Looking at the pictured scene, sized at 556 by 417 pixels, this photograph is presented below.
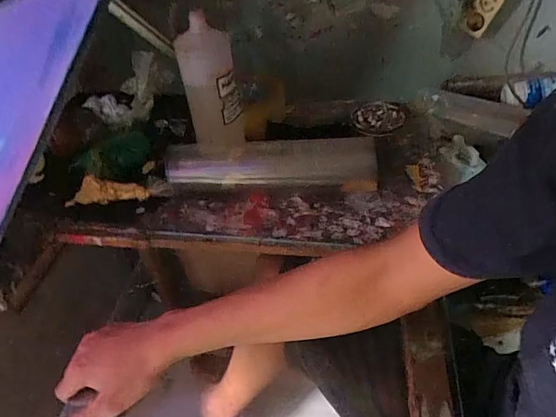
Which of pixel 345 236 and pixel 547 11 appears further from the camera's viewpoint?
pixel 547 11

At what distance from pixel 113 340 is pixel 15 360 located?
1.475 ft

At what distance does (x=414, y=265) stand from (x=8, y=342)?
0.72 m

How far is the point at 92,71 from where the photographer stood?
0.82 meters

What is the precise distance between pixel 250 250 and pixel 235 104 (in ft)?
0.78

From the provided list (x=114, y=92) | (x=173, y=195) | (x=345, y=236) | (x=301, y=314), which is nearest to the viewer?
(x=301, y=314)

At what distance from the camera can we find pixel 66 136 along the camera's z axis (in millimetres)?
731

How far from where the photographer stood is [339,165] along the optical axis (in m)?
0.62

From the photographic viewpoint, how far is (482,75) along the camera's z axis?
102.9 cm

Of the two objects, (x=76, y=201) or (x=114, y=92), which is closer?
(x=76, y=201)

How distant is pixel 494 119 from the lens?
34.80 inches

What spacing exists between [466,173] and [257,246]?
45.7 centimetres

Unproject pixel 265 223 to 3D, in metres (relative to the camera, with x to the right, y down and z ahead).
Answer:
(-0.019, 0.022, 0.599)

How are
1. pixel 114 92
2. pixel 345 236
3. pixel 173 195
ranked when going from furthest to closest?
pixel 114 92, pixel 173 195, pixel 345 236

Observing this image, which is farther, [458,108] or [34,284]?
[458,108]

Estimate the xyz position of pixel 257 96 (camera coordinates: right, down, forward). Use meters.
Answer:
(-0.042, -0.230, 0.849)

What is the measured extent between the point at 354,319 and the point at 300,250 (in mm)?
190

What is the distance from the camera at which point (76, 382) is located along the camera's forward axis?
16.26 inches

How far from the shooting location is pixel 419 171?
64.8 cm

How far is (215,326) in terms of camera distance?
1.335ft

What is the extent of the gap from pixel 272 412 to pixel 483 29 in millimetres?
1021

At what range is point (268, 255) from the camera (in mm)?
580

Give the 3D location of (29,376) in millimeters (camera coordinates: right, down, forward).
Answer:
(-450, 305, 748)
